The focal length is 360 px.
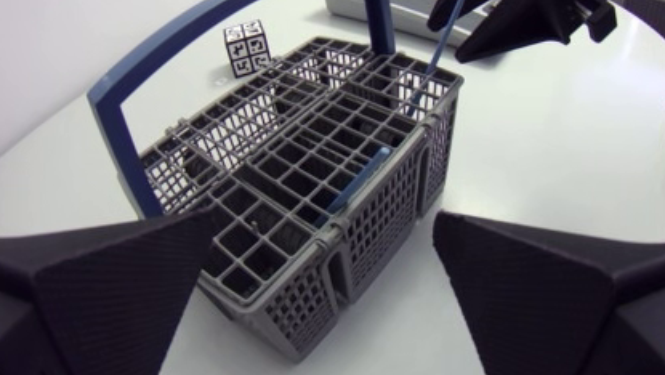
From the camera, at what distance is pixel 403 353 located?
0.24m

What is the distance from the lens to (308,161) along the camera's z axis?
0.21 metres

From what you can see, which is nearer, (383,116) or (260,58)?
(383,116)

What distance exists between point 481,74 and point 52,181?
62.0cm

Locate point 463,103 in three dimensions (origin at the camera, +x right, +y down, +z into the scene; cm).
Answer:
(16.1, -9.8, 41.3)

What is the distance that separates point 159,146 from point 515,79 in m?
0.44

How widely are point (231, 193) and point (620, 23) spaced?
2.651 ft

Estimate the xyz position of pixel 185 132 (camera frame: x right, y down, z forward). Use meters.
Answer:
(-0.108, -0.038, 0.249)

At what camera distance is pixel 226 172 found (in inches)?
8.22

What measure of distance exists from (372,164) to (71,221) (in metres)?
0.37

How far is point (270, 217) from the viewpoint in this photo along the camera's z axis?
7.77 inches

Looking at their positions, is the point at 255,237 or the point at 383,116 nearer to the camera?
the point at 255,237

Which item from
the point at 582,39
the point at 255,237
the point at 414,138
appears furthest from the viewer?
the point at 582,39

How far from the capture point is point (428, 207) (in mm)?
317

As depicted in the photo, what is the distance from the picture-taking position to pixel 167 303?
0.08 meters

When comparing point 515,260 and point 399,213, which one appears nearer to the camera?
point 515,260

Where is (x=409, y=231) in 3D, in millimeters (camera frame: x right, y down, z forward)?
(64, 38, 301)

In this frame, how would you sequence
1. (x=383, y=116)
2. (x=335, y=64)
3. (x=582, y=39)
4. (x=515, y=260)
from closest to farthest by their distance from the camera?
(x=515, y=260) < (x=383, y=116) < (x=335, y=64) < (x=582, y=39)

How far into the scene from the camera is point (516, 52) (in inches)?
18.77

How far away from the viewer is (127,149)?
5.60 inches

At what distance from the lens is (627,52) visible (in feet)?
1.49

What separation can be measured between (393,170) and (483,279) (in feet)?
0.43

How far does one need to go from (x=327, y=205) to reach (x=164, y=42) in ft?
0.39
